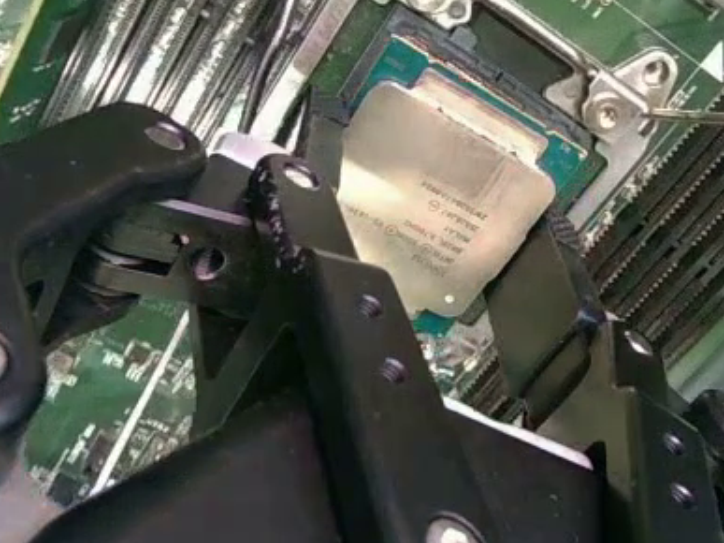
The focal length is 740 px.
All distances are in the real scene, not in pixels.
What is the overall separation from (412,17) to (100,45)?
0.065 metres

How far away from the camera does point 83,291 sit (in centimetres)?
10.0

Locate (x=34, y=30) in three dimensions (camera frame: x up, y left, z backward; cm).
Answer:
(4.1, 5.6, -12.5)

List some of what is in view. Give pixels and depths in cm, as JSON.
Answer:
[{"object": "cpu", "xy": [453, 184], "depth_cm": 14.5}]

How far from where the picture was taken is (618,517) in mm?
85

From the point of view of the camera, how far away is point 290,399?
8.1 centimetres

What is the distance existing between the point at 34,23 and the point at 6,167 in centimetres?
4.9

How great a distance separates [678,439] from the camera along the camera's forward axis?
0.099 m

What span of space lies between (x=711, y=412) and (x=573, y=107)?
0.071m

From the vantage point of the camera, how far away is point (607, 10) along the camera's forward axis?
0.149 metres

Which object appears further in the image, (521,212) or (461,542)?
(521,212)

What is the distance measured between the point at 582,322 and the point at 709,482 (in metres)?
0.039

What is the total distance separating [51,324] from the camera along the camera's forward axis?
97mm

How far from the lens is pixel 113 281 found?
0.333ft

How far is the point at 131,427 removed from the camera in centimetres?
20.5

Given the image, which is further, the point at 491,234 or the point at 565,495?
the point at 491,234

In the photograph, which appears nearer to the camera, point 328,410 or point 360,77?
point 328,410

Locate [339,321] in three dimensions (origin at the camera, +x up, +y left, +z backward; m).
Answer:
(-0.005, 0.002, -0.083)
